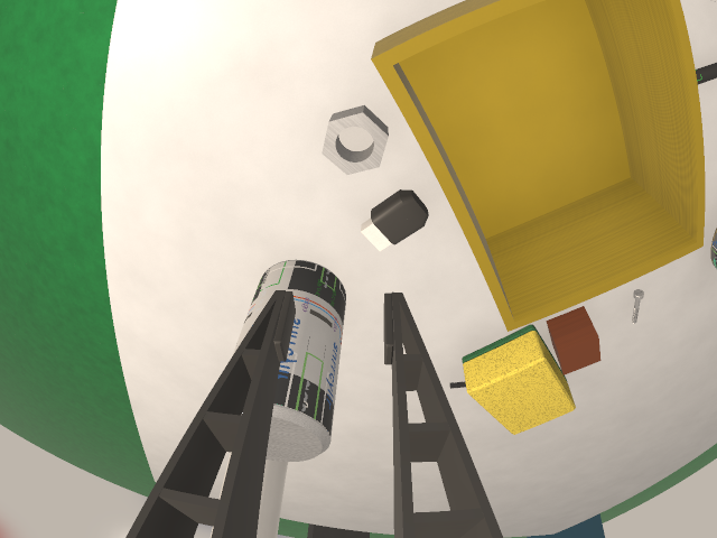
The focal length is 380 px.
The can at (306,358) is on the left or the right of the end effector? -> left
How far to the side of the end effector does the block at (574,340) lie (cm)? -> right 17.0cm
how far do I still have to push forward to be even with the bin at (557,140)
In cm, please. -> 11.5cm
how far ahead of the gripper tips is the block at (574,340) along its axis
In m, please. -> 0.083m
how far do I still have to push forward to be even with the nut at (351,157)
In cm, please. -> 11.0cm
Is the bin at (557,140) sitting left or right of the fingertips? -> right
